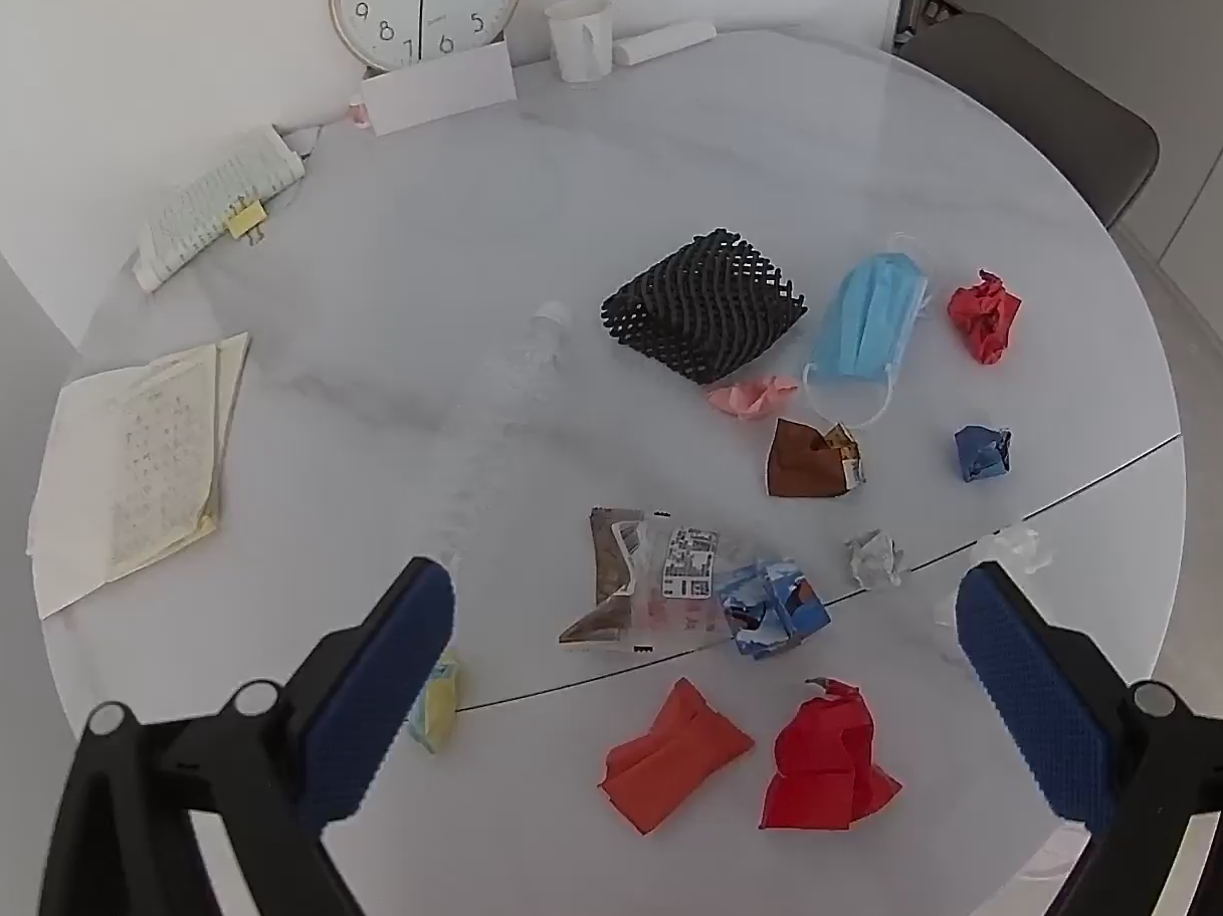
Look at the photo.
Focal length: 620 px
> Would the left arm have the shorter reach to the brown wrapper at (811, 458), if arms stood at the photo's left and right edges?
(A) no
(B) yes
(A)
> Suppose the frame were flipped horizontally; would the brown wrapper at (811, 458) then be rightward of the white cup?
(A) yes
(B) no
(B)
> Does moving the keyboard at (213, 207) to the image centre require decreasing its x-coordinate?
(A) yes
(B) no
(B)
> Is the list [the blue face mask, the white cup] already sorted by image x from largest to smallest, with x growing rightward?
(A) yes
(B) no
(A)
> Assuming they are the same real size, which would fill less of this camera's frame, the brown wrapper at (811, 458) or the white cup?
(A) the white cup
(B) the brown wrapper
(A)
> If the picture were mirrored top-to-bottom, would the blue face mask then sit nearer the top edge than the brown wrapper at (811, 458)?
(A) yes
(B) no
(B)
